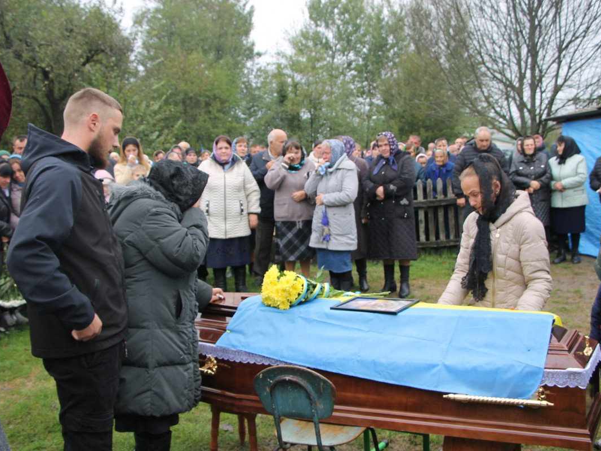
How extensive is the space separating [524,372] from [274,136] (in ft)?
18.5

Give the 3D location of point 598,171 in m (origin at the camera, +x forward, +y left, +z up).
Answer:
(7.68, -4.77, 0.86)

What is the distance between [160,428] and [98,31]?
16678 millimetres

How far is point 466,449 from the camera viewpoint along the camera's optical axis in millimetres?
2258

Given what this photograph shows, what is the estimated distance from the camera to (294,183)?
643 cm

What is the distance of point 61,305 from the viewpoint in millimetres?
2039

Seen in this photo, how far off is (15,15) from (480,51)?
13.6m

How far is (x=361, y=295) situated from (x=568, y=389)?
1.33 metres

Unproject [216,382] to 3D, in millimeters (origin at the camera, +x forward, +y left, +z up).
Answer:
(2967, 509, -952)

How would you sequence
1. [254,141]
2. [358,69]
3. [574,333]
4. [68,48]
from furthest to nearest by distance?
[358,69] > [254,141] > [68,48] > [574,333]

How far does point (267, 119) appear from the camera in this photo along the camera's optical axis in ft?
66.8

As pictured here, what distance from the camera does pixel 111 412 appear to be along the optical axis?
2326 millimetres

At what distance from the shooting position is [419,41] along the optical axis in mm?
14182

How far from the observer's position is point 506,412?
2.18m

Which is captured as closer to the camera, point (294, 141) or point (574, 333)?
point (574, 333)

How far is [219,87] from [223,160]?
2134 cm

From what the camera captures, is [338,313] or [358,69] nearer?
[338,313]

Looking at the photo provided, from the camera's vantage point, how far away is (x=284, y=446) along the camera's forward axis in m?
2.64

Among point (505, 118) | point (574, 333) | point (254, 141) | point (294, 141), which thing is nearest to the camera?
point (574, 333)

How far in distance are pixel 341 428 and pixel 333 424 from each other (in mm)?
188

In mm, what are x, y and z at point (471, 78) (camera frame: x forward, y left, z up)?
(13310, -4705, 4045)

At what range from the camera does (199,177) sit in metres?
2.82

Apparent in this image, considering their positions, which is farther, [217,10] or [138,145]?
[217,10]
